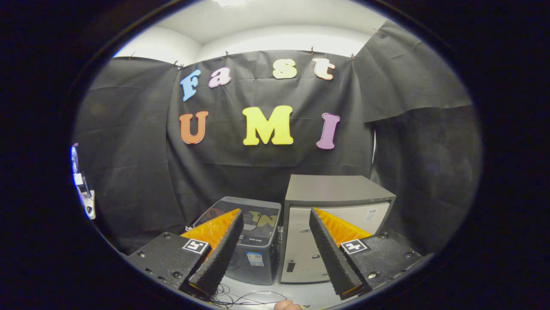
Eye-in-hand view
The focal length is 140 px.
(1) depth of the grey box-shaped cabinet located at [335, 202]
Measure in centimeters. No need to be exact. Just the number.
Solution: 36
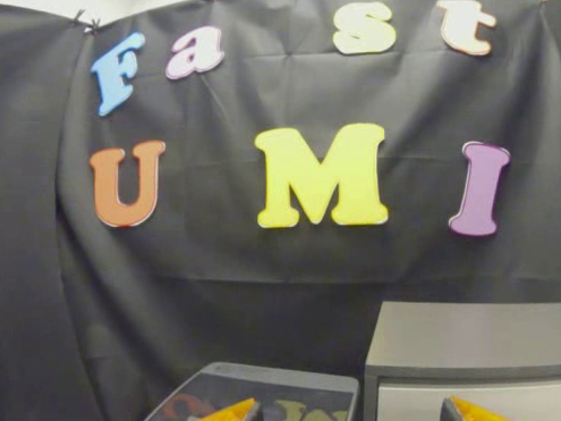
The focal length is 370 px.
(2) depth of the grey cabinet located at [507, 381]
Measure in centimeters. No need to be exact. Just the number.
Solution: 30
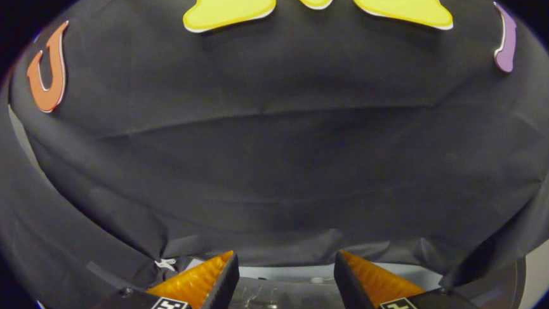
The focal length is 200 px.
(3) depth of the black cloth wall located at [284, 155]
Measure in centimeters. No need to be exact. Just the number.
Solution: 40
